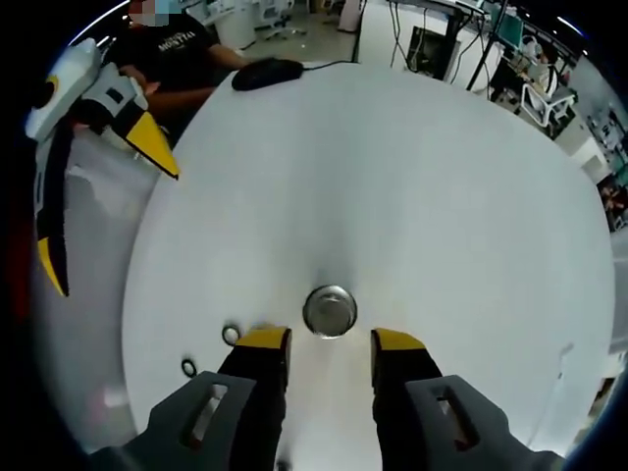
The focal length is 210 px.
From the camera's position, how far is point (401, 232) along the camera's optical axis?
0.160 meters

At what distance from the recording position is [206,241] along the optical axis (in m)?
0.166

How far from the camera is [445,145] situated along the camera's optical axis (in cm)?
18.9

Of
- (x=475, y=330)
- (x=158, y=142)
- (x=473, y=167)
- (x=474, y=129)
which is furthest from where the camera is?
(x=474, y=129)

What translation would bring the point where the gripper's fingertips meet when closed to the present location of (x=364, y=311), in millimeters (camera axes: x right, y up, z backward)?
(27, 10, -17)

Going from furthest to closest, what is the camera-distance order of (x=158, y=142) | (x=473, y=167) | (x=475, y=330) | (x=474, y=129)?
(x=474, y=129) → (x=473, y=167) → (x=475, y=330) → (x=158, y=142)

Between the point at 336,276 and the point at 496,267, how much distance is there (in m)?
0.154

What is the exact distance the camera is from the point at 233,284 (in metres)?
0.153

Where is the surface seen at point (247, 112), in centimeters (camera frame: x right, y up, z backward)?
(-9.5, 16.4, -21.9)

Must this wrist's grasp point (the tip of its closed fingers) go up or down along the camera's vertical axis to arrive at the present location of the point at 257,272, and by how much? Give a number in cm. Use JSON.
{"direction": "up", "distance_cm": 3.7}

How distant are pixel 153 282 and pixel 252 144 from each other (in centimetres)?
17.8

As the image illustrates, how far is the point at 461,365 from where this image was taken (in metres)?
0.121

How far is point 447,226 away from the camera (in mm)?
160

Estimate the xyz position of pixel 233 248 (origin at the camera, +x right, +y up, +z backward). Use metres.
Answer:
(-0.074, -0.007, -0.162)

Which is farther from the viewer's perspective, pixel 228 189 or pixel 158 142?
pixel 228 189

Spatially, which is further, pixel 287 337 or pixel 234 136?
pixel 234 136

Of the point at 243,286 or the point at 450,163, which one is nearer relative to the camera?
the point at 243,286

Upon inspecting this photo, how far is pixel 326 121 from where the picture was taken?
20.3cm

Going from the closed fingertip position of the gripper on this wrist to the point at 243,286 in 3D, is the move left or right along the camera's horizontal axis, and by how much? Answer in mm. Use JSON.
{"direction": "left", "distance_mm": 65}

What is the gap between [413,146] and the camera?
188 millimetres

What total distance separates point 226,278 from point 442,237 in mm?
183

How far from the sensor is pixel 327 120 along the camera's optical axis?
20.4 cm

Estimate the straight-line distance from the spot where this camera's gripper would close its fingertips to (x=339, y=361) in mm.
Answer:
28

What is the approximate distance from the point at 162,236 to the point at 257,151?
135 millimetres

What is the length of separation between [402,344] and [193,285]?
0.165m

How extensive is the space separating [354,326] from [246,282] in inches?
3.48

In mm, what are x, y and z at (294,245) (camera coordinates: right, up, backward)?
(-21, -5, -161)
